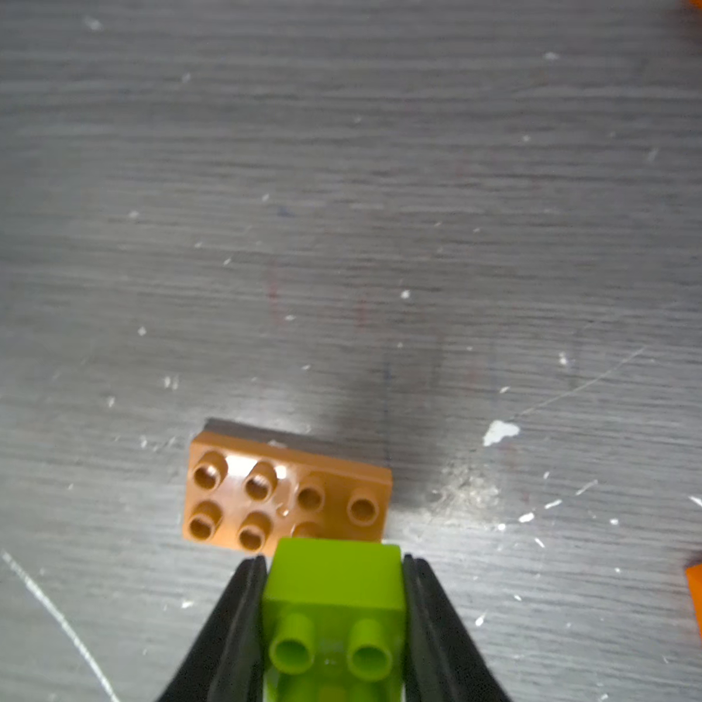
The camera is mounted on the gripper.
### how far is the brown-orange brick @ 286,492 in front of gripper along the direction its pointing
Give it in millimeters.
approximately 24 mm

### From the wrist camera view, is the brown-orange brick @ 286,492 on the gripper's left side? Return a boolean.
true

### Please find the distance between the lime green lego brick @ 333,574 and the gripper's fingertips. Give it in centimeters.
approximately 1.2 cm

